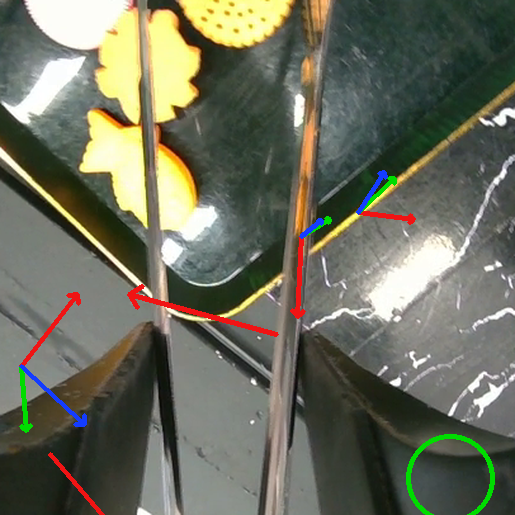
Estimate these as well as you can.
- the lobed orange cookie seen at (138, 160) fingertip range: 107 millimetres.
